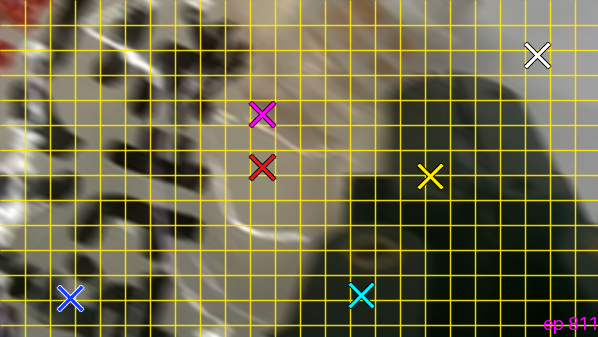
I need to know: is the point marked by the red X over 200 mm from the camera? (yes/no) No.
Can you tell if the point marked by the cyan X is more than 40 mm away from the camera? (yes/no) Yes.
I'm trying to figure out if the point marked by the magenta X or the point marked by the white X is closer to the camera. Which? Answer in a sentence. Between the point marked by the magenta X and the point marked by the white X, the one closer to the camera is the point marked by the magenta X.
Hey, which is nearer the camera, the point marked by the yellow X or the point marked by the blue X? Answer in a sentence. Between the point marked by the blue X and the point marked by the yellow X, the nearer to the camera turns out to be the point marked by the yellow X.
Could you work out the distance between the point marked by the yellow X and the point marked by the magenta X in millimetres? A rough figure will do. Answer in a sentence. The point marked by the magenta X lies at a distance from the point marked by the yellow X of about 24 mm.
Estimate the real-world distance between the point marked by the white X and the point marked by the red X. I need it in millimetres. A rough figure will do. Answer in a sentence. A straight line from the point marked by the white X to the point marked by the red X would be 53 mm long.
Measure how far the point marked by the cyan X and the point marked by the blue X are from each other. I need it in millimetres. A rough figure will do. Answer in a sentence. Measured in 3D, the distance from the point marked by the cyan X to the point marked by the blue X is 52 mm.
